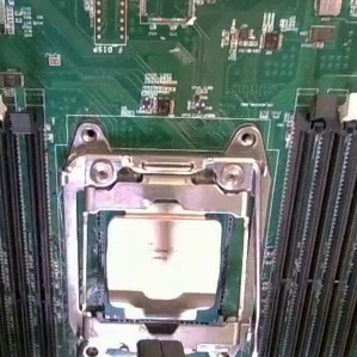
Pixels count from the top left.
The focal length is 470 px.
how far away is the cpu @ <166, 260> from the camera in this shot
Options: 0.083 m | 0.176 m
0.176 m
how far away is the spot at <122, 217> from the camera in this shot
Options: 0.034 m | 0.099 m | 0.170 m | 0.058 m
0.170 m
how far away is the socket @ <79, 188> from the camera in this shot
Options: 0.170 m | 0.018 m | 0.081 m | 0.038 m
0.170 m
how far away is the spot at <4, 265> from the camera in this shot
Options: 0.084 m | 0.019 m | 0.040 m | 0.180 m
0.180 m
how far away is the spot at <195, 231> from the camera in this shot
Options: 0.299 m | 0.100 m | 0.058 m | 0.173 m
0.173 m
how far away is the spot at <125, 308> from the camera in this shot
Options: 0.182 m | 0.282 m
0.182 m
